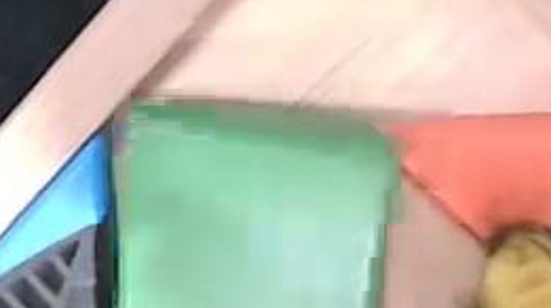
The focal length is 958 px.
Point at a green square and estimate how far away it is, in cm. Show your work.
Location: (245, 237)
Edge pixels: (119, 225), (382, 247)
Span in pixels = √((382 − 119)² + (247 − 225)²) = 264 px
Actual span ≈ 3.5 cm
Distance = focal length × actual span / span in pixels = 958 × 3.5 / 264 = 12.7 cm
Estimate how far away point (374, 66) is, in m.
0.12
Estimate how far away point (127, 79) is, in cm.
12.4
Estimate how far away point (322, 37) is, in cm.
12.4
